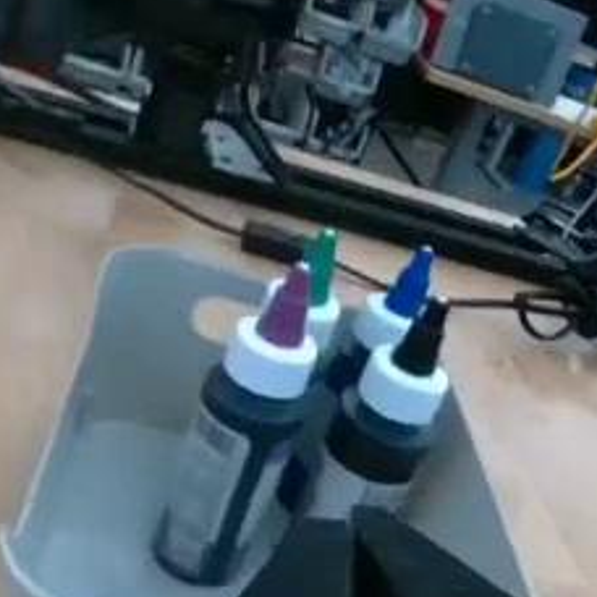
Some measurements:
**i want the bottle located at [247, 422] where the tray located at [79, 585] is. how far left/right, up/down and forward/back in camera terms?
[A] right: 5.7 centimeters, up: 5.5 centimeters, forward: 2.0 centimeters [B] left: 5.7 centimeters, down: 5.5 centimeters, forward: 2.0 centimeters [C] left: 5.7 centimeters, up: 5.5 centimeters, forward: 2.0 centimeters [D] right: 5.7 centimeters, down: 5.5 centimeters, forward: 2.0 centimeters**
B

**Is the width of the bottle located at [247, 422] smaller than 2 centimeters?
[A] No [B] Yes**
A

